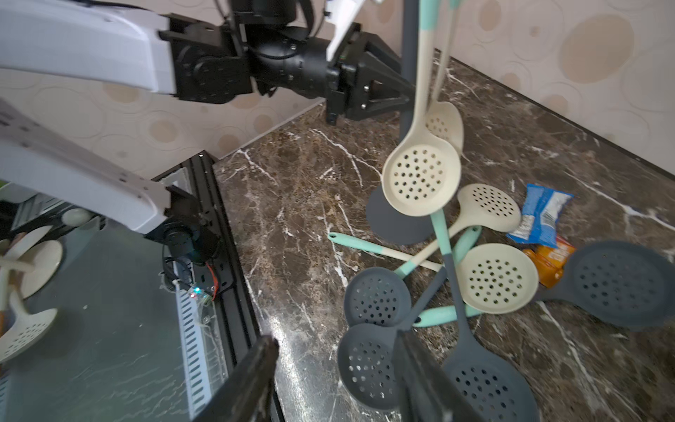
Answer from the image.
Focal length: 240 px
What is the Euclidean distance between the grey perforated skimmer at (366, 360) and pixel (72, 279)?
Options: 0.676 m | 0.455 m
0.676 m
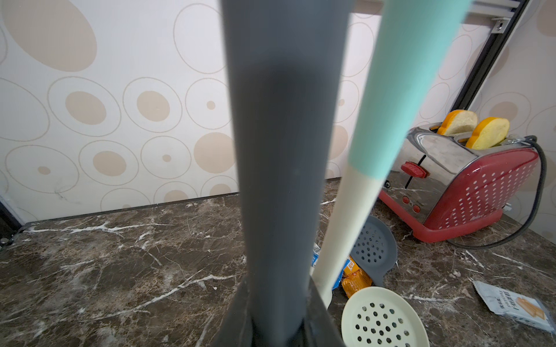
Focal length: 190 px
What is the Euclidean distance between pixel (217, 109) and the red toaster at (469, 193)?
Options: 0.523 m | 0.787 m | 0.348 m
0.523 m
